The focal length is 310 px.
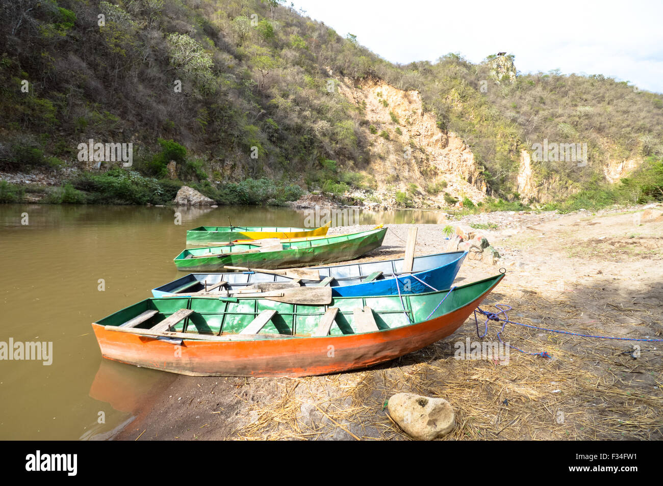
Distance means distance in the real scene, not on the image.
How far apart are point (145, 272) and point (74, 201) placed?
1534cm

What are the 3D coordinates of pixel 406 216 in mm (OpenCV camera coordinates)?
(6538, -2343, 27266)

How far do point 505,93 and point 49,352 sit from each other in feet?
227

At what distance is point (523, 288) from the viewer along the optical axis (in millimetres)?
6926

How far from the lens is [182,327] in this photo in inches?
190

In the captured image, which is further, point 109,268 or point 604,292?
point 109,268

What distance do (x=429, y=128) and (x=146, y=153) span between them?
3542 centimetres

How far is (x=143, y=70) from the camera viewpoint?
26875 millimetres

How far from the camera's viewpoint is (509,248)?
1104 centimetres

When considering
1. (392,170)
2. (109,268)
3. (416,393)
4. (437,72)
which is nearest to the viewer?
(416,393)

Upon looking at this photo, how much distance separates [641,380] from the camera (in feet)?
12.1

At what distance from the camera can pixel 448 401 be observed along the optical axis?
11.0ft

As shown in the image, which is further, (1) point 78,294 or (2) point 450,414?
(1) point 78,294

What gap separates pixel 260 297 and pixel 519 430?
3.69m

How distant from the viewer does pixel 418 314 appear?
463 centimetres

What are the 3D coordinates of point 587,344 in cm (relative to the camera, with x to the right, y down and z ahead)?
(377, 149, 458)

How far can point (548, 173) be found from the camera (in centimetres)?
4547

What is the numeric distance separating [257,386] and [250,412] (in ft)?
1.43

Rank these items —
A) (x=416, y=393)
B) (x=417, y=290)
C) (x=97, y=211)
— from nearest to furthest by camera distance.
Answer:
(x=416, y=393)
(x=417, y=290)
(x=97, y=211)

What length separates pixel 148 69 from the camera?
2698 centimetres

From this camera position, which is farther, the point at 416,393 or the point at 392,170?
the point at 392,170

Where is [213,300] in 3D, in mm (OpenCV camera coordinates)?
(-1883, 915, 4969)

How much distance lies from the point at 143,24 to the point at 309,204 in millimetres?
21623
